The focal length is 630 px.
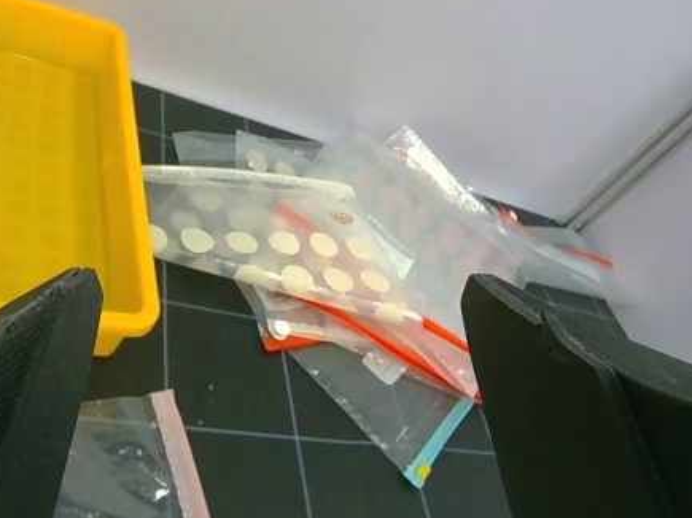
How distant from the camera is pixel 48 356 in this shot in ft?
0.381

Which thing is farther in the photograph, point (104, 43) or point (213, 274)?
point (104, 43)

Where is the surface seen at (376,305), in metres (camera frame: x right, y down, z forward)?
(0.026, 0.042, 0.572)

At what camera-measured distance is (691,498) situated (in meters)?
0.073

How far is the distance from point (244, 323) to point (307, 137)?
33.7 centimetres

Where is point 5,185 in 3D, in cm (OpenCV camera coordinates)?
(-27.2, -5.8, 47.5)

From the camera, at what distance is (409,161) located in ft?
2.744

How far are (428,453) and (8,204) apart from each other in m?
0.398

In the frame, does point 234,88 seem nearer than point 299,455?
No

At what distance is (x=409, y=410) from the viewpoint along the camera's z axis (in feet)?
1.851

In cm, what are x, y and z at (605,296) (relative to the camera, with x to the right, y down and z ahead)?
(36.5, 5.2, 91.7)

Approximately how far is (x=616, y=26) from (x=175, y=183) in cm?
59.3

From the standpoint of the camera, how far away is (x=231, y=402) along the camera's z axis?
0.470m

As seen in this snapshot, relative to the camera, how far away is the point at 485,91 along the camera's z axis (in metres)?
0.831

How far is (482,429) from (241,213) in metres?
0.305

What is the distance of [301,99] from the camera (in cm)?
76.9

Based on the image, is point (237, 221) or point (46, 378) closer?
point (46, 378)

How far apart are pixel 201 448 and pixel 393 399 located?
19.2 cm

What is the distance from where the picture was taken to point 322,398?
52.2 cm

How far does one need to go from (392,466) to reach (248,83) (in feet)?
1.510

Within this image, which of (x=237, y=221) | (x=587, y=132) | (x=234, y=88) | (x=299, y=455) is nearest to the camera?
(x=299, y=455)

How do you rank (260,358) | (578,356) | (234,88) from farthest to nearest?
(234,88)
(260,358)
(578,356)

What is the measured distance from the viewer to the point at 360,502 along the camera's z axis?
18.79 inches
